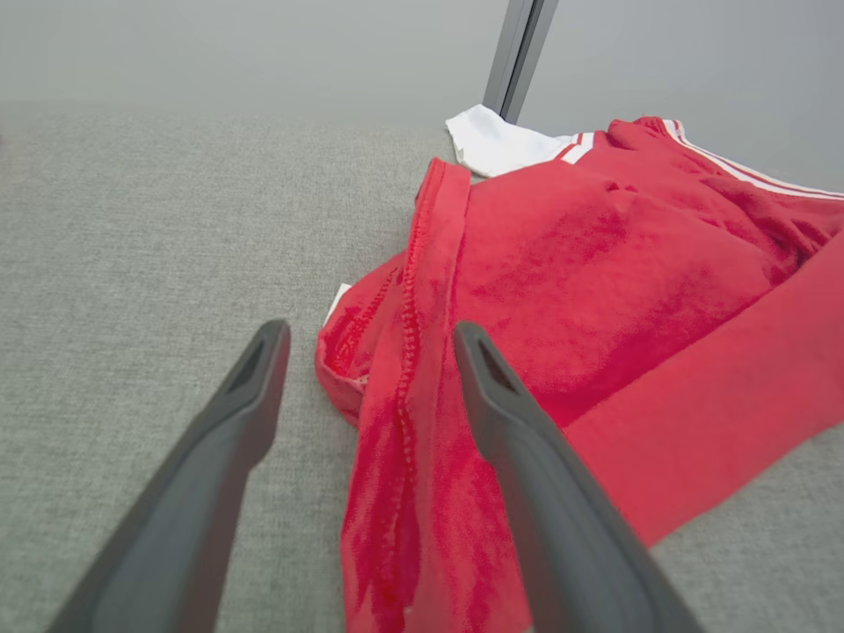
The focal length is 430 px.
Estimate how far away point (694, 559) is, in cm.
11.9
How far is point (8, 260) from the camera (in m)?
0.17
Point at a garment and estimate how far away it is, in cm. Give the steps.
Location: (705, 300)
Opposite edges: (487, 180), (692, 517)
Size in pixels = sqrt((692 - 487)^2 + (517 - 180)^2) = 394 px
Real size ≈ 12.9 cm
Distance from the camera = focal length * real size / size in pixels = 430 * 12.9 / 394 = 14.1 cm
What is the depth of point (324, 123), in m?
0.30
